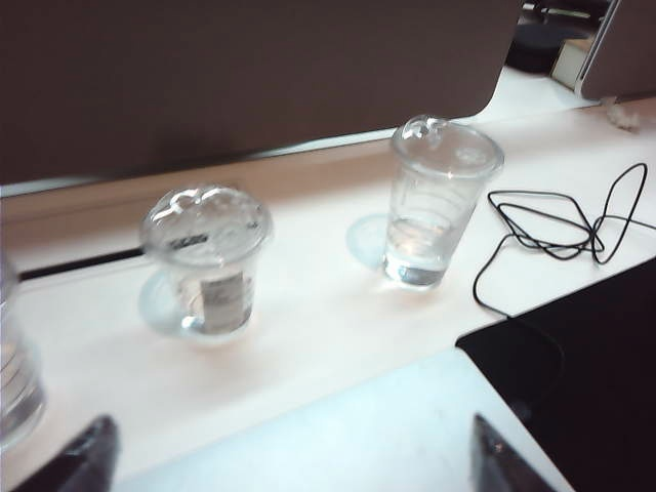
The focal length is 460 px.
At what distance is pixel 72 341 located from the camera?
1.275ft

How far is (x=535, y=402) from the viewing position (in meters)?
0.380

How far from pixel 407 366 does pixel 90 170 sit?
417 millimetres

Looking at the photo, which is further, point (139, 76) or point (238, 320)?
point (139, 76)

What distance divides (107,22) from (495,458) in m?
0.499

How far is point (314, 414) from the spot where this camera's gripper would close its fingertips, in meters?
0.255

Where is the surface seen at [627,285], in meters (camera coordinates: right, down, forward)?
(0.311, 0.041, 0.499)

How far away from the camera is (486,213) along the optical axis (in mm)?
584

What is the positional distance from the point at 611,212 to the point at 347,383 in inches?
17.57

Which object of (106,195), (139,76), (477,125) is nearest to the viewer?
(139,76)

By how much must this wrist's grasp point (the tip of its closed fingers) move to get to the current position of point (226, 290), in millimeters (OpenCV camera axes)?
(-74, -5, 256)

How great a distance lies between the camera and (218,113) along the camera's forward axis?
1.811ft

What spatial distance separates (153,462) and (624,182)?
0.687 m

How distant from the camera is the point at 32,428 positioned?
12.95 inches

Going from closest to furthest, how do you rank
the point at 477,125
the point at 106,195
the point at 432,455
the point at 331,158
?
1. the point at 432,455
2. the point at 106,195
3. the point at 331,158
4. the point at 477,125

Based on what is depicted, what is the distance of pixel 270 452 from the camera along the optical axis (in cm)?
31.3

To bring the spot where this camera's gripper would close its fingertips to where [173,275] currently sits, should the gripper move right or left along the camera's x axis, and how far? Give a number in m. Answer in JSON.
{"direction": "left", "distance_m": 0.109}

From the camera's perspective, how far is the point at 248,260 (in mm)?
342

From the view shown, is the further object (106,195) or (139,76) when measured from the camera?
(106,195)

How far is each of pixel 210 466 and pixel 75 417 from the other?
117 mm

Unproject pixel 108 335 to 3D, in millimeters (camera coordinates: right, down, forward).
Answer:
(-194, 75, 396)

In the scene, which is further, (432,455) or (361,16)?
(361,16)

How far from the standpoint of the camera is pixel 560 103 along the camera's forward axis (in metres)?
0.870

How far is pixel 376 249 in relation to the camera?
0.512 metres

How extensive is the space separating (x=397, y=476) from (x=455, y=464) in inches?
1.66

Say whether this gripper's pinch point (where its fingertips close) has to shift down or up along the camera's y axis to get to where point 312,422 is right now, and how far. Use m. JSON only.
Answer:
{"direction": "down", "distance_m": 0.087}

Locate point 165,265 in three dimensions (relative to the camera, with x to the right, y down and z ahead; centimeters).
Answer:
(-12.0, 1.3, 32.8)
